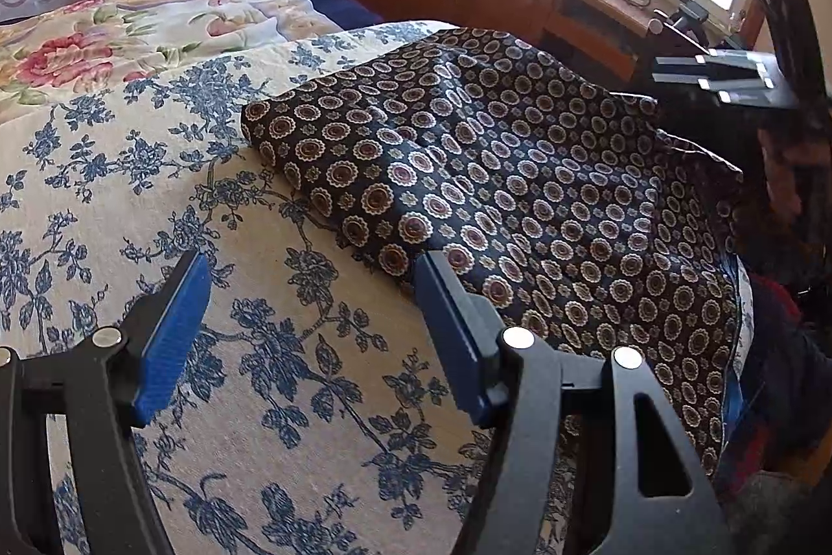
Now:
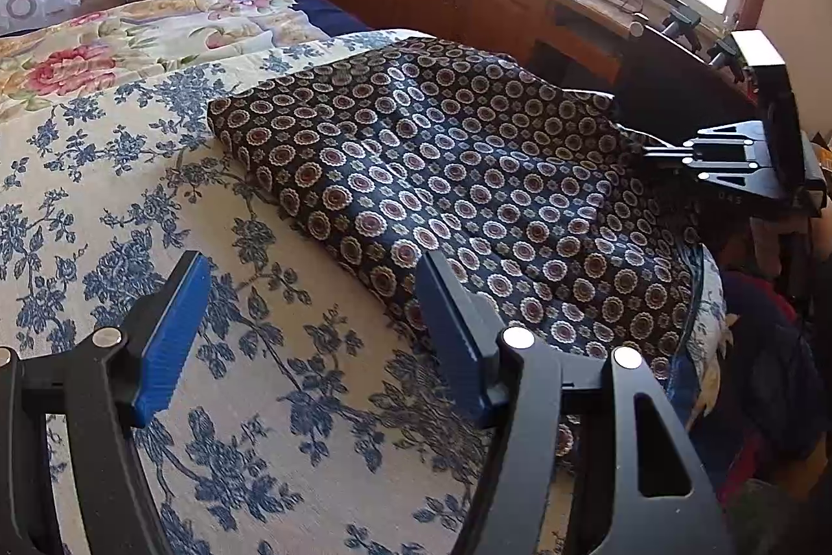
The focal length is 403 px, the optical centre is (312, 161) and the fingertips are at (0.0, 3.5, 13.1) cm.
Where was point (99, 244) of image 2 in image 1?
[123, 285]
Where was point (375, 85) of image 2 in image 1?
[425, 87]
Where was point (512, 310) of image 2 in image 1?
[590, 339]
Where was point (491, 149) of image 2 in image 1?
[545, 157]
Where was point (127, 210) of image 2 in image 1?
[153, 240]
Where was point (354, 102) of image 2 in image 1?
[407, 106]
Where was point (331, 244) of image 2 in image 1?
[406, 280]
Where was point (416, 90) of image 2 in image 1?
[463, 91]
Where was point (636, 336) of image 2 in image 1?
[693, 352]
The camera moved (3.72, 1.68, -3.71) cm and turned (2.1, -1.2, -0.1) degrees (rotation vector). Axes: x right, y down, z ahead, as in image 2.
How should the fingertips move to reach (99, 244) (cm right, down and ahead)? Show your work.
Same point in image 1: (123, 285)
Lens distortion: large, but it mostly cancels out here
Corrected for the turn = (123, 285) rotated by (-2.1, 1.2, 0.1) degrees = (131, 300)
Shift in y = 300 - 244 = 56 px
Pixels from centre = 300 - 161 = 139 px
Depth = (focal length * move down - pixels from centre * move ahead) / shift = (403 * 1.68 - 139 * (-3.71)) / 56 = (677.04 - (-515.69)) / 56 = 1192.73 / 56 = 21.3 cm
Right of the camera ≈ -12.8 cm
Down from the camera ≈ 4.9 cm
Offset = (right, down, depth) - fingertips = (-12.8, 4.9, 21.3) - (0.0, 3.5, 13.1) = (-12.8, 1.4, 8.2) cm
Between the fingers? no
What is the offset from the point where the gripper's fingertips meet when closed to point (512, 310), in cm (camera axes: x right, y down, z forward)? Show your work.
Same point in image 1: (590, 339)
Lens distortion: too large to triangulate
Depth ≈ 18.3 cm
Right of the camera ≈ 10.6 cm
Down from the camera ≈ 7.9 cm
Offset = (right, down, depth) - fingertips = (10.6, 7.9, 18.3) - (0.0, 3.5, 13.1) = (10.6, 4.4, 5.2) cm
Between the fingers? no
